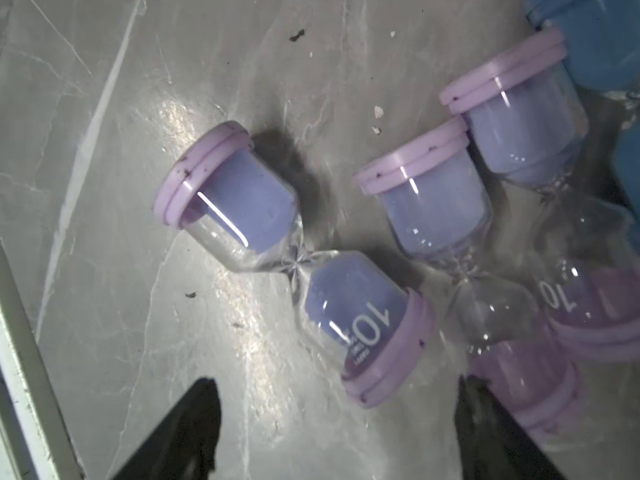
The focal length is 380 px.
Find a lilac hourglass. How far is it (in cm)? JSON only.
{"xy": [294, 263], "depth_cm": 16.3}
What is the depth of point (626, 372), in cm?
16.0
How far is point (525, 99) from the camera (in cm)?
12.5
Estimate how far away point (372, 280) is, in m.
0.137
